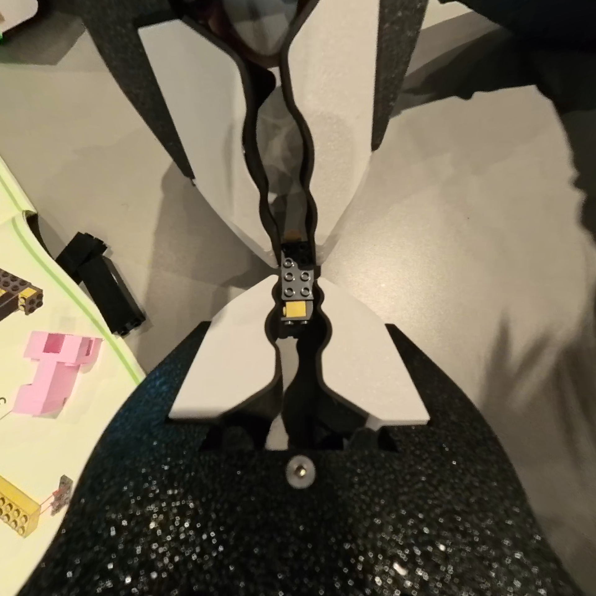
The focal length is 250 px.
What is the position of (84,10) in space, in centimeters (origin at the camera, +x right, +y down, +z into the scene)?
(-5.8, -7.8, 6.8)

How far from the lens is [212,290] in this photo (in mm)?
149

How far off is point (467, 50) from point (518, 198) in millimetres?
135

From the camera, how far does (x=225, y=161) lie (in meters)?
0.09

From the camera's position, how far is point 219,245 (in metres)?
0.16

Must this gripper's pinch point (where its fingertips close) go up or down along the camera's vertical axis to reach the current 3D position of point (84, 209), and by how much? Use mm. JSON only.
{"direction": "up", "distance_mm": 50}

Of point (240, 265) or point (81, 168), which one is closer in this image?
point (240, 265)

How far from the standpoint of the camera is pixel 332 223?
10.8 centimetres

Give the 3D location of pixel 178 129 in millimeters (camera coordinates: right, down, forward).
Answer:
(-41, -58, 86)

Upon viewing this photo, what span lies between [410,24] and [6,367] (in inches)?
9.02

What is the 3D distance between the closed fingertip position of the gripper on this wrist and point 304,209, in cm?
5.2

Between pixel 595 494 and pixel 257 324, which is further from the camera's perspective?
pixel 595 494

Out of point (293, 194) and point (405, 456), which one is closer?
point (405, 456)

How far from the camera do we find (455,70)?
189mm

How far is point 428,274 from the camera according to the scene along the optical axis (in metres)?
0.15

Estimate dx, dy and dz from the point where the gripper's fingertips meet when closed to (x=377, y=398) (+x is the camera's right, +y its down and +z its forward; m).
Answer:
(0.021, 0.036, -0.076)

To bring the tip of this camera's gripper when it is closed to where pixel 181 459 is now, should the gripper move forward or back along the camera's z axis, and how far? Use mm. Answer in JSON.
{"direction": "back", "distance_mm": 89}

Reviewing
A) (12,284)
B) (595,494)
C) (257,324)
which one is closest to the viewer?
(257,324)

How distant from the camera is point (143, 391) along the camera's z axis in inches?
2.73

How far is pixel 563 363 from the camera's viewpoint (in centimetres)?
13.1

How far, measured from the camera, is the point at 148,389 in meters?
0.07

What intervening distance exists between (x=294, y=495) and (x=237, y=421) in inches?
0.96

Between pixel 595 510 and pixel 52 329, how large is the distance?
0.28 metres

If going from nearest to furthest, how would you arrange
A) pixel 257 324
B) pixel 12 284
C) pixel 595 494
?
pixel 257 324 < pixel 595 494 < pixel 12 284

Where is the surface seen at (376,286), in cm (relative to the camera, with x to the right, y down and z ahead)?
(4.6, -0.7, 14.7)

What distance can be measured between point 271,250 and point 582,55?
286 mm

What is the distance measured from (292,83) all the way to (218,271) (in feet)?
0.33
